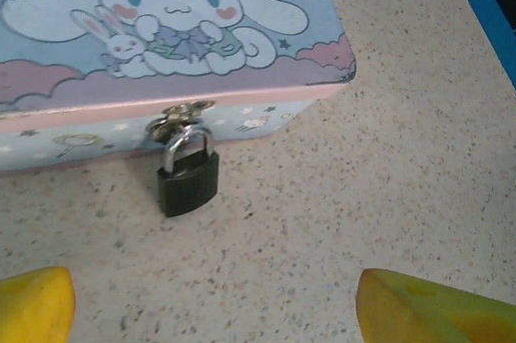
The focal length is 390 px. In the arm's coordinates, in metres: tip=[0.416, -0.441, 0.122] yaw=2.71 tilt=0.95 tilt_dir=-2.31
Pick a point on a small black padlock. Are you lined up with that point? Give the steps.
Small black padlock: at (187, 178)
Where the gripper would land if lowered straight down: (128, 301)
Error right in the image: about 0.018 m
Error up in the image: about 0.054 m
Image right, in the arm's axes = (cos(yaw), sin(yaw)) = (cos(2.71), sin(2.71)) = (-0.908, 0.418)
Image up, in the arm's axes = (-sin(yaw), cos(yaw)) = (-0.418, -0.908)
Move = error right * image right + error up * image up = 0.018 * (-0.908, 0.418) + 0.054 * (-0.418, -0.908) = (-0.039, -0.042) m
New position = tip + move = (0.416, -0.441) + (-0.039, -0.042) = (0.377, -0.483) m
Distance to move = sqrt((-0.039)^2 + (-0.042)^2) = 0.057 m
Lined up (within 0.02 m)? 0.057 >= 0.02, so no
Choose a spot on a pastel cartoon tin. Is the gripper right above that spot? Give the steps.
Pastel cartoon tin: at (130, 19)
Where the gripper would land if lowered straight down: (128, 301)
Error right in the image: about -0.024 m
Error up in the image: about 0.099 m
Image right, in the arm's axes = (cos(yaw), sin(yaw)) = (cos(2.71), sin(2.71)) = (-0.908, 0.418)
Image up, in the arm's axes = (-sin(yaw), cos(yaw)) = (-0.418, -0.908)
Move = error right * image right + error up * image up = -0.024 * (-0.908, 0.418) + 0.099 * (-0.418, -0.908) = (-0.020, -0.100) m
New position = tip + move = (0.416, -0.441) + (-0.020, -0.100) = (0.396, -0.541) m
Distance to move = sqrt((-0.020)^2 + (-0.100)^2) = 0.102 m
Lined up (within 0.02 m)? 0.102 >= 0.02, so no
